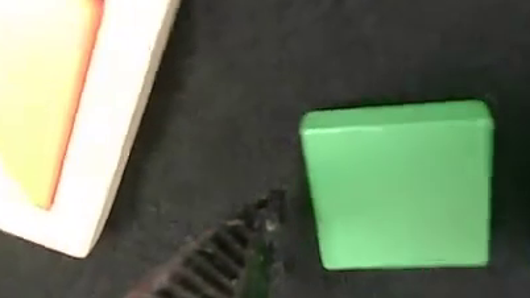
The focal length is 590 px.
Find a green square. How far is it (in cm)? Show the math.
Position in the image: (400, 174)
Endpoints: (310, 187), (489, 182)
Apparent size = √((489 − 310)² + (187 − 182)²) = 179 px
Real size ≈ 3.6 cm
Depth = focal length × real size / apparent size = 590 × 3.6 / 179 = 11.9 cm
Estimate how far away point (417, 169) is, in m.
0.117
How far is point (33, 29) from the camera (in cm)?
11.0
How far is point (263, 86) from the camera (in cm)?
12.0
